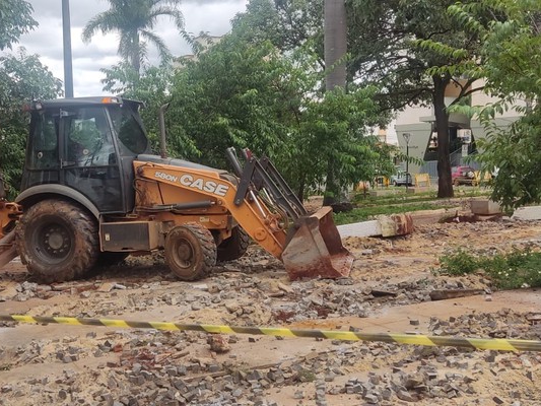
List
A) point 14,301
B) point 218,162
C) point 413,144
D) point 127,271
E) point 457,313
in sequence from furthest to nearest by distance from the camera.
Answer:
1. point 413,144
2. point 218,162
3. point 127,271
4. point 14,301
5. point 457,313

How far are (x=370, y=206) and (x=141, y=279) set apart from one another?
532 inches

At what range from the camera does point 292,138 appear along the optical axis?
16.1 meters

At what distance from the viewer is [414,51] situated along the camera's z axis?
22.5m

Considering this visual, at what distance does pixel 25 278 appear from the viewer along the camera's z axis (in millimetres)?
10820

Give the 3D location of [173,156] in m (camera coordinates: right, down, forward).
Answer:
(-2.04, -0.97, 13.40)

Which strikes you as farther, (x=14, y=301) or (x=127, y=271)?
(x=127, y=271)

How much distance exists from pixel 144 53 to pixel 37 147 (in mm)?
27112

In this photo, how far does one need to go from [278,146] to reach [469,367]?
1058 cm

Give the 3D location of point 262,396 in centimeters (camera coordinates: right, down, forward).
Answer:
(-6, 148, 488)

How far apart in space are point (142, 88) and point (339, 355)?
397 inches

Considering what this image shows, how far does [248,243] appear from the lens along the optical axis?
11.4 m

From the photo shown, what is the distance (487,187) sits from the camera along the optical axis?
30.8 ft

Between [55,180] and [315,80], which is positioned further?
[315,80]

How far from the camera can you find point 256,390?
16.4ft

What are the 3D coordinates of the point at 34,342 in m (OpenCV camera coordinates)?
(-2.40, 1.42, 6.53)

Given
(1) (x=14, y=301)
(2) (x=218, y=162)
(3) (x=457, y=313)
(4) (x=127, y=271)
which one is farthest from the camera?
(2) (x=218, y=162)

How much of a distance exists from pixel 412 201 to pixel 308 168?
368 inches

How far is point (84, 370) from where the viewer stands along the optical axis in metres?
5.57

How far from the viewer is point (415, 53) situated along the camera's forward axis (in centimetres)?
2268

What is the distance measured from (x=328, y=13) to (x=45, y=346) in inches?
571

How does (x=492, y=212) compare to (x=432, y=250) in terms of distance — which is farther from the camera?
(x=492, y=212)

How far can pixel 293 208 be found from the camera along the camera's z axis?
9589mm
